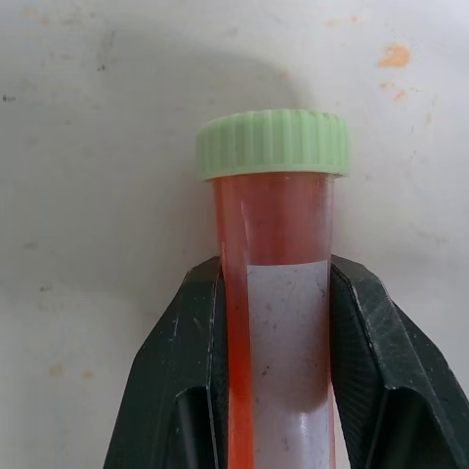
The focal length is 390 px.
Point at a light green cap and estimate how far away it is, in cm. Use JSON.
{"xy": [279, 141], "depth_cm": 7.3}
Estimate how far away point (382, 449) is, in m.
0.064
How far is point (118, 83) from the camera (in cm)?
9.5
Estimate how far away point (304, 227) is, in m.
0.079
